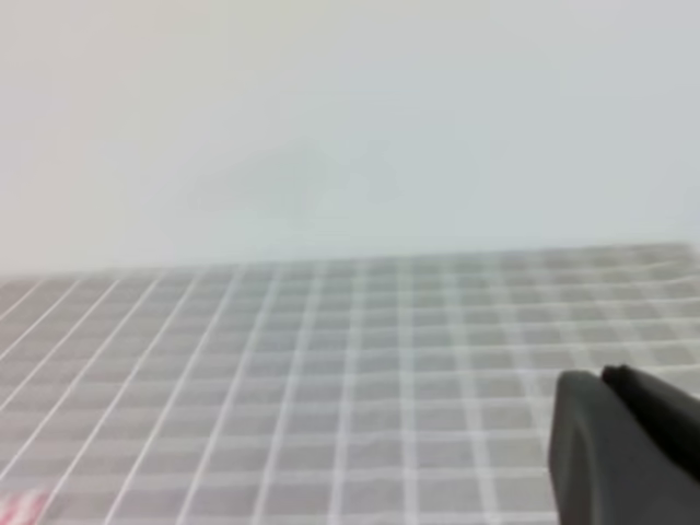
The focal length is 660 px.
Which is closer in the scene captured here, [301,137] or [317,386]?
[317,386]

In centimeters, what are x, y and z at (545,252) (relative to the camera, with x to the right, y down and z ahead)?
(21.5, -3.1, 69.3)

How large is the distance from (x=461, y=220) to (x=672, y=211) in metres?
0.205

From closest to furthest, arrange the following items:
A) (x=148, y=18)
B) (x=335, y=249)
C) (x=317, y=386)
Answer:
(x=317, y=386), (x=148, y=18), (x=335, y=249)

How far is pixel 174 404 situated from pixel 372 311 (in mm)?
199

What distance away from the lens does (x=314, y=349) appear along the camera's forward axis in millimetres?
555

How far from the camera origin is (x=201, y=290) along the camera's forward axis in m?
0.670

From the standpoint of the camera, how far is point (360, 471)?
0.423 metres

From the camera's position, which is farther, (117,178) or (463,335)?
(117,178)

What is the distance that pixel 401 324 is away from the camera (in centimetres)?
58.3

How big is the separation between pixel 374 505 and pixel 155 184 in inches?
16.38

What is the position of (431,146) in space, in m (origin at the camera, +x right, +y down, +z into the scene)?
(0.090, -0.132, 0.644)

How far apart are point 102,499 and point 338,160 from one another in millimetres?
381

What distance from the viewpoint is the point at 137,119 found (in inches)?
25.47

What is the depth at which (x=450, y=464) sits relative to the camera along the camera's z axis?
42.5cm

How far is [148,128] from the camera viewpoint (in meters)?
0.650

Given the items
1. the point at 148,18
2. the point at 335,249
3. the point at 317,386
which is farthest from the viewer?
the point at 335,249

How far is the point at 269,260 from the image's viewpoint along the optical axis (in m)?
0.707

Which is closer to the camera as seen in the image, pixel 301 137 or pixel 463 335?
pixel 463 335

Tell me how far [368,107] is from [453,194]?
12.1cm

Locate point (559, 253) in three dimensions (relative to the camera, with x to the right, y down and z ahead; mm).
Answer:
(228, -30, 688)

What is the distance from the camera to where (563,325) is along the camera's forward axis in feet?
1.843

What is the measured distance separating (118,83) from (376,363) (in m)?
0.362
